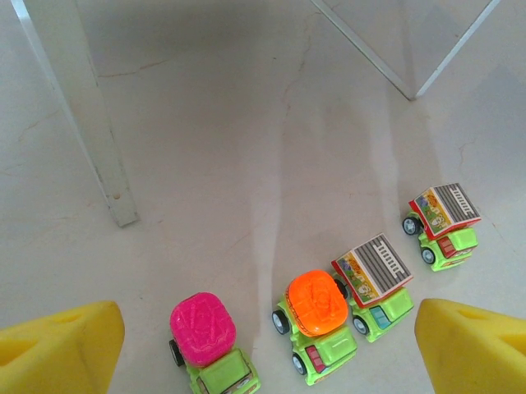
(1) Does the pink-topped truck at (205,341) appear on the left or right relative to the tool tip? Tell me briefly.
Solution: Looks like left.
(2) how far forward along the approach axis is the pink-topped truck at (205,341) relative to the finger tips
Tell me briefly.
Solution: 1.1 inches in the pointing direction.
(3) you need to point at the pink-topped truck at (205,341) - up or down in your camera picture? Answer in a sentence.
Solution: I'd say down.
